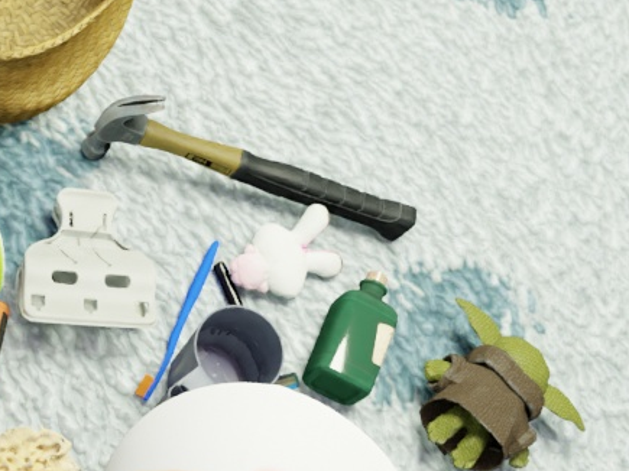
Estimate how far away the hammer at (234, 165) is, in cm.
128.7
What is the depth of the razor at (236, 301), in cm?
127.5
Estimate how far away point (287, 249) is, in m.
1.275
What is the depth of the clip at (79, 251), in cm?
123.2
